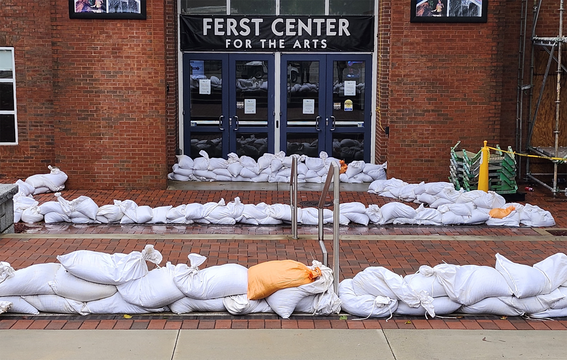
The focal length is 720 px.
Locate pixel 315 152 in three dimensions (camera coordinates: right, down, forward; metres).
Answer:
(0.63, -0.54, 14.12)

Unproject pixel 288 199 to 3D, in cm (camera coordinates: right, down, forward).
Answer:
(8, 31, 1177)

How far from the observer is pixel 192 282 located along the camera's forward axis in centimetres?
624

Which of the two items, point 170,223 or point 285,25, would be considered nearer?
point 170,223

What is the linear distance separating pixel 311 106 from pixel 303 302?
805cm

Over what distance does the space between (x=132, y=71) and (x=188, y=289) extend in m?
6.75

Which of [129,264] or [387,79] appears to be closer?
[129,264]

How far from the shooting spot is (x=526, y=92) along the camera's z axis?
13.1 meters

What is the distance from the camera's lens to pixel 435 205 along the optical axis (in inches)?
432

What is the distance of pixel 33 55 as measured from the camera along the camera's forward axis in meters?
12.7

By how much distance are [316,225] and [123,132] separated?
165 inches

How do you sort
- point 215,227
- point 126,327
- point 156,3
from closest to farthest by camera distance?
point 126,327
point 215,227
point 156,3

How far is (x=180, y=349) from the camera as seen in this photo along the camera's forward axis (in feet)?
18.1

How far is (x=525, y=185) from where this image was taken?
13148mm

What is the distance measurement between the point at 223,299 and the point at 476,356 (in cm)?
219

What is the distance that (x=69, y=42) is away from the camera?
473 inches

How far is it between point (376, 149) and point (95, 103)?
5.25 m

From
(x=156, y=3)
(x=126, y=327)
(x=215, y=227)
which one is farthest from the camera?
(x=156, y=3)

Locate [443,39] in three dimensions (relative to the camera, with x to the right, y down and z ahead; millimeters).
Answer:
(2708, -2382, 12258)

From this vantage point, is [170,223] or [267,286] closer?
[267,286]

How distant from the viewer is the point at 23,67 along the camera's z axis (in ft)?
41.9

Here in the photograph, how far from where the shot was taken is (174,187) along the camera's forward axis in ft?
41.6

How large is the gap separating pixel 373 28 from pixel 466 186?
12.1ft
